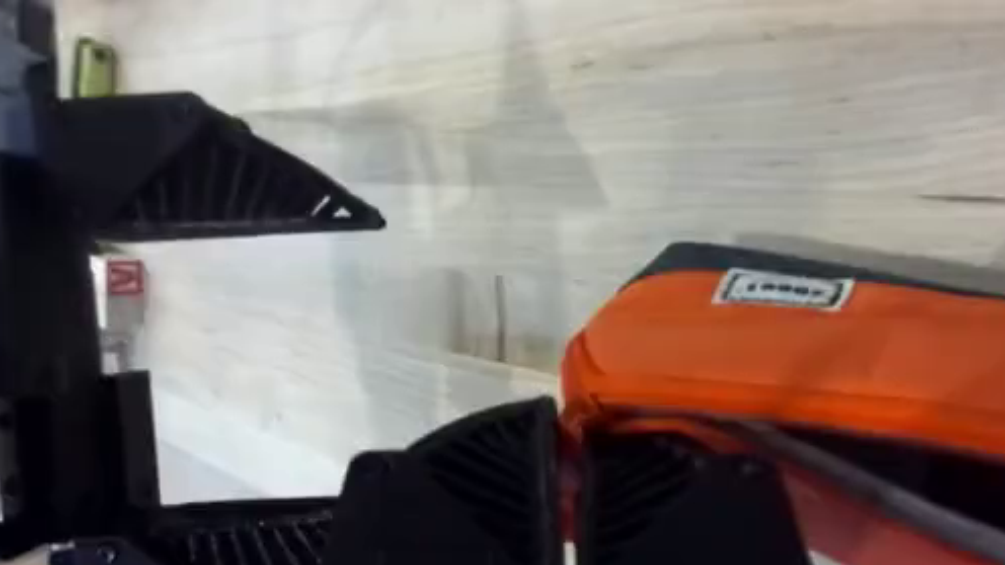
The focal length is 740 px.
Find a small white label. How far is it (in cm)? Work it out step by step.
Position in the image: (785, 290)
Edges: (721, 284), (850, 293)
Apparent size = √((850 − 721)² + (293 − 284)²) = 129 px
Real size ≈ 3.8 cm
Distance from the camera = focal length × real size ÷ apparent size = 740 × 3.8 ÷ 129 = 21.8 cm
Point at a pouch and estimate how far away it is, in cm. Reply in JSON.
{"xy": [914, 406], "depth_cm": 18.5}
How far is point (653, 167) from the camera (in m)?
0.323
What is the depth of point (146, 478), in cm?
27.1
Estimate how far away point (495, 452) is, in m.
0.157
